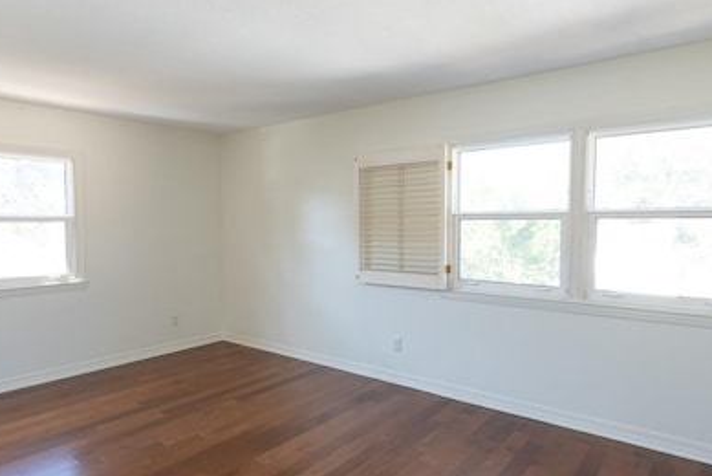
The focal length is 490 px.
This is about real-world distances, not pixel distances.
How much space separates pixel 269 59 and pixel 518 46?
1.47 meters

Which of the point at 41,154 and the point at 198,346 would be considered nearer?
the point at 41,154

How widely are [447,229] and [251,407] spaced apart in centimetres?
202

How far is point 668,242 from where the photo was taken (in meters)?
3.06

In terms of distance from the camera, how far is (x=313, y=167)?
4.73 metres

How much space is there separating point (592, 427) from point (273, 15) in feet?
10.3

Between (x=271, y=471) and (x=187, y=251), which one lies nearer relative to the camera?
(x=271, y=471)

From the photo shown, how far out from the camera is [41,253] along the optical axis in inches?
158

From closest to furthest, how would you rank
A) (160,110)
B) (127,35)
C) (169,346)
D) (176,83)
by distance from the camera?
(127,35)
(176,83)
(160,110)
(169,346)

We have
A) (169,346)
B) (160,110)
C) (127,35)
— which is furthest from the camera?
(169,346)

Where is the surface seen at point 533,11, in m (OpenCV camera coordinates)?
(0.85, -1.09, 2.46)

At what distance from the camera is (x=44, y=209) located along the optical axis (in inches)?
159

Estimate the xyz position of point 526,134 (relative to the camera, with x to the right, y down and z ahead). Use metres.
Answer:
(1.16, -0.71, 3.49)

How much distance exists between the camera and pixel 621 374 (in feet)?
10.4

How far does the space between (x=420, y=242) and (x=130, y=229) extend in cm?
280

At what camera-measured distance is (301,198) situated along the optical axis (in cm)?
484

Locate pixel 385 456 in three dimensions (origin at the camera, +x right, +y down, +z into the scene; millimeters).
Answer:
(165, 1314, 2898)

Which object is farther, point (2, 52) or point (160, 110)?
point (160, 110)

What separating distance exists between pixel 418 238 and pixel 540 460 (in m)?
1.80

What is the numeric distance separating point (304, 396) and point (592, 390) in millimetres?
2047

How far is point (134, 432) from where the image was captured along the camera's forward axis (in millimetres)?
3083

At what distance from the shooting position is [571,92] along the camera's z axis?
335 centimetres

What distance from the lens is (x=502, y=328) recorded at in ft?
11.9
